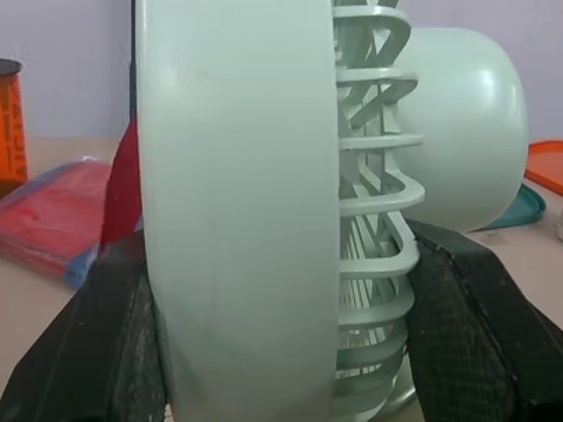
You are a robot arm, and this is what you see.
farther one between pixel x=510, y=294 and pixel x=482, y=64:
pixel x=482, y=64
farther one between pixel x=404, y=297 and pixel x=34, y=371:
pixel x=404, y=297
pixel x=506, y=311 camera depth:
67mm
